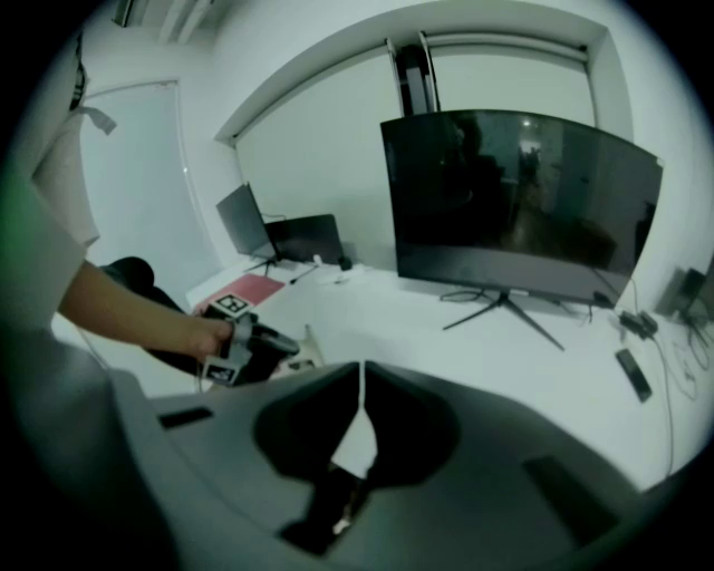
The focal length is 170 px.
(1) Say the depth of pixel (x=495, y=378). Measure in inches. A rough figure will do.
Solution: 10 in.
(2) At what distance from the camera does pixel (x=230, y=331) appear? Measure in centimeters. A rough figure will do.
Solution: 23 cm.
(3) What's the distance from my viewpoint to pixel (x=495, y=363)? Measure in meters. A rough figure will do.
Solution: 0.29 m.
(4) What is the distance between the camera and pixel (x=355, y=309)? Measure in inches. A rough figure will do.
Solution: 20 in.
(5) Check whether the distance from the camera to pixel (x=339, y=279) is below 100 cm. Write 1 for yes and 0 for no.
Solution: 1
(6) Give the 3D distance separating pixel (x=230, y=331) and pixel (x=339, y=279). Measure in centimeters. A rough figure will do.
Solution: 47 cm.
